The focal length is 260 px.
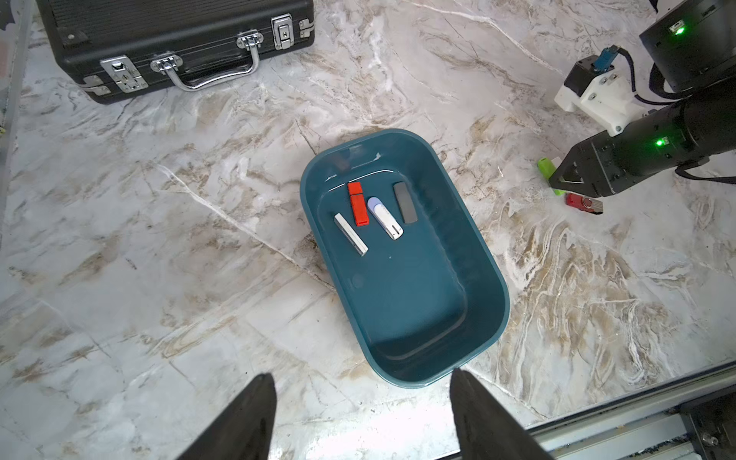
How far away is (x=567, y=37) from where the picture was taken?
47.3 centimetres

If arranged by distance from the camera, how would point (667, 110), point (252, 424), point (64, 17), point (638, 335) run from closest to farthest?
point (252, 424) → point (667, 110) → point (64, 17) → point (638, 335)

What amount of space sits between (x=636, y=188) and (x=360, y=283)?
468 millimetres

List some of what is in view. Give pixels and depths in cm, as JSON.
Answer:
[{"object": "storage box", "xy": [402, 303], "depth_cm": 30.8}, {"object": "marble table", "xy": [159, 239], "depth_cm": 29.2}]

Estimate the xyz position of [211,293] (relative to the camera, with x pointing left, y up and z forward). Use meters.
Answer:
(0.170, -0.060, 0.286)

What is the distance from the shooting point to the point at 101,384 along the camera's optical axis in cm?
25.2

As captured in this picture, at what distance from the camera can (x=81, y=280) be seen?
0.892 ft

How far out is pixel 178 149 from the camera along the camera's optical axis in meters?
0.32

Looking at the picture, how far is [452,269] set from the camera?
0.33m

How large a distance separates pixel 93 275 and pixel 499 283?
0.43m

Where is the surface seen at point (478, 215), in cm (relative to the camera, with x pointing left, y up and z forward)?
(-15.9, 2.7, 35.6)

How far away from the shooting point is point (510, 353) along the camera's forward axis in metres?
0.32

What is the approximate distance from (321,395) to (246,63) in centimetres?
40.7

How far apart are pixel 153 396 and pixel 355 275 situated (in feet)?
0.76

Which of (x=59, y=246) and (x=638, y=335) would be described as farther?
(x=638, y=335)

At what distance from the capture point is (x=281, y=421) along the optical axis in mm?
265

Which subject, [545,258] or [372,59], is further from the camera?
[372,59]

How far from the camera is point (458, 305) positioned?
31.7cm
